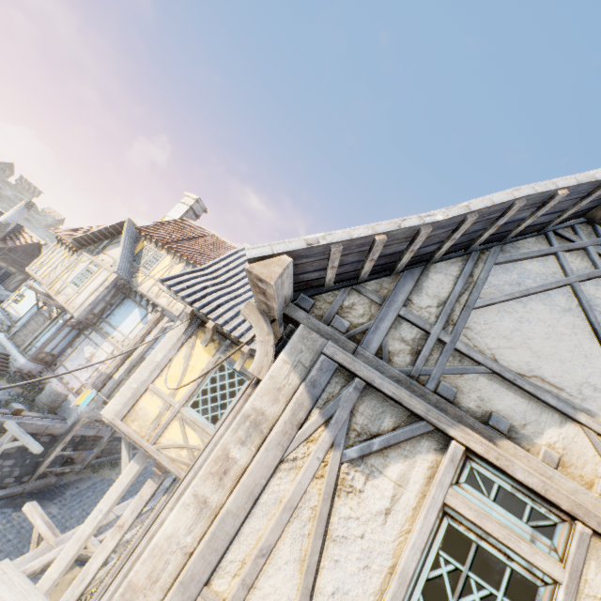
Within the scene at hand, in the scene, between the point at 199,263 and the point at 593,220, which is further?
the point at 199,263

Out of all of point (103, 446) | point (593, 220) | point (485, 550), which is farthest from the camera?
point (103, 446)

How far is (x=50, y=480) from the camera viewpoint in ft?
46.8

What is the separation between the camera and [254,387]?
2770 mm

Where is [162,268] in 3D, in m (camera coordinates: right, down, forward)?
(-7.92, -1.86, 17.30)

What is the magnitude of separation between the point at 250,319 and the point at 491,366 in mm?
2242

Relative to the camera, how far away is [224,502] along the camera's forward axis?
2234 mm

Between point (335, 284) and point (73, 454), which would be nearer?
point (335, 284)

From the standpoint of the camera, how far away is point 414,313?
9.57 feet

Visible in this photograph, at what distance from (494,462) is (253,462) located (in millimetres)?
1868

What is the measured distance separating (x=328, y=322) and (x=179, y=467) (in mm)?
5525

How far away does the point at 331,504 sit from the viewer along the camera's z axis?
222 cm

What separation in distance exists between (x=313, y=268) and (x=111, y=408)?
6600 millimetres

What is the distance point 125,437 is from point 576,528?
25.9 ft

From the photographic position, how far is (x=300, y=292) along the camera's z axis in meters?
2.92

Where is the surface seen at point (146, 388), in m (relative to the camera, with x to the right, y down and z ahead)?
(-3.50, 1.99, 6.80)

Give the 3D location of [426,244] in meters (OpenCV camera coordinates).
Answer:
(1.12, -0.49, 2.66)

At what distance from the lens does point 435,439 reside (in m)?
2.43

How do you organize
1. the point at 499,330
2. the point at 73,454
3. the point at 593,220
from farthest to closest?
the point at 73,454 → the point at 593,220 → the point at 499,330

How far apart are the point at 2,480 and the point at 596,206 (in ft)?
65.0

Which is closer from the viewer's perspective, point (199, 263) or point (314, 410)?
point (314, 410)

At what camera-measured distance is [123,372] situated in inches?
601

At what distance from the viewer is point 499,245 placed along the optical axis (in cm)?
317
